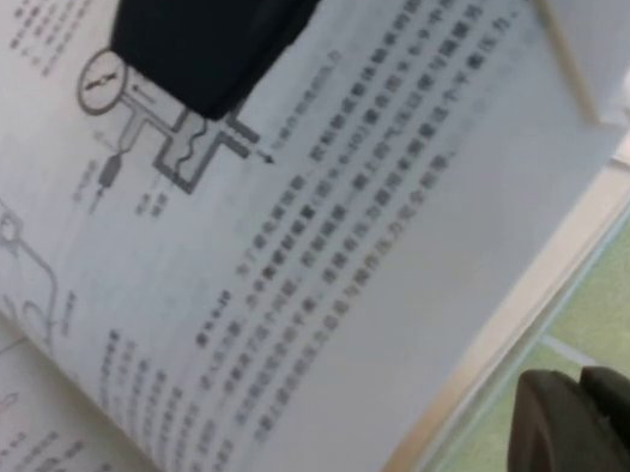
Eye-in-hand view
**Question:** How far does the camera sit from point x=556, y=428? Tell me briefly.
**Answer:** Approximately 9.2 cm.

**Question:** How far does the camera sit from point x=107, y=413? Tell me briefly.
**Answer:** Approximately 19.3 cm.

**Question:** How far does the camera sit from point x=4, y=410? Tell me briefly.
**Answer:** Approximately 20.4 cm.

**Question:** How far does the camera sit from point x=29, y=377? Tell me briefly.
**Answer:** Approximately 20.7 cm.

**Question:** How far does the camera sit from point x=197, y=90? Tell me briefly.
**Answer:** Approximately 12.2 cm.

